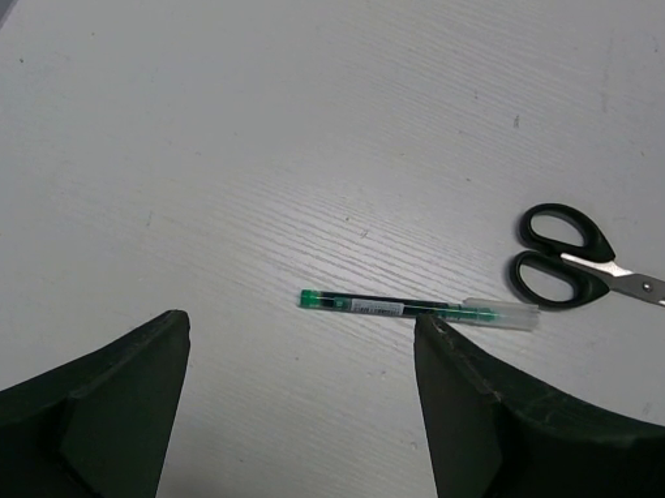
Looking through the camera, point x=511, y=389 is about eighty-nine millimetres away.
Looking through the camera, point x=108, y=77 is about three hundred thirteen millimetres away.
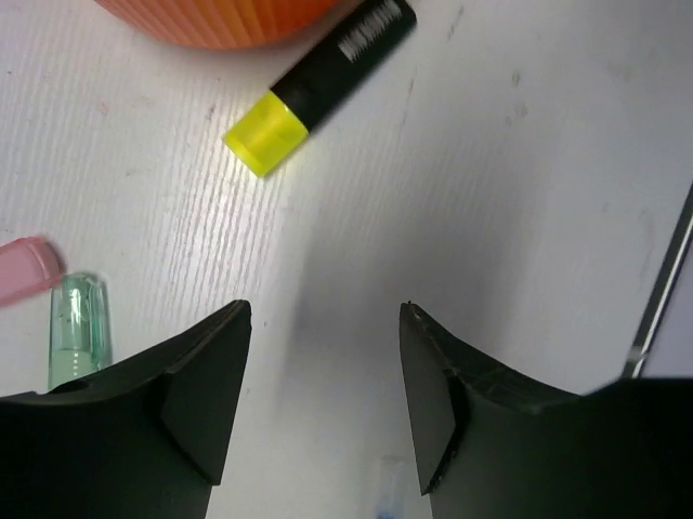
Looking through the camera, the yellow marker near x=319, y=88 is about one hundred ninety-two millimetres away.
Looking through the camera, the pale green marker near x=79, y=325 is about two hundred nine millimetres away.
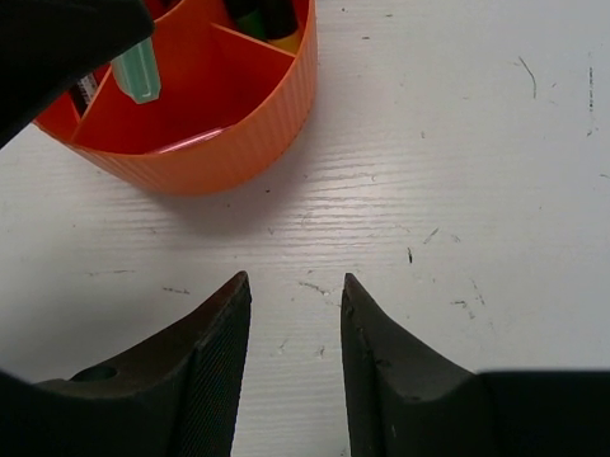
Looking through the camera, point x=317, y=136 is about three hundred six millimetres away.
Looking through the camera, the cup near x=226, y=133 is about two hundred seven millimetres away.
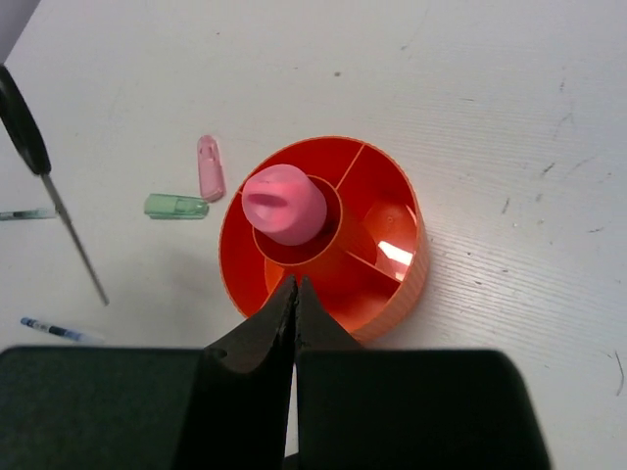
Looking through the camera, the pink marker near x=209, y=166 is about four hundred thirty-five millimetres away.
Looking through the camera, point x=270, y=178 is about two hundred ten millimetres away.
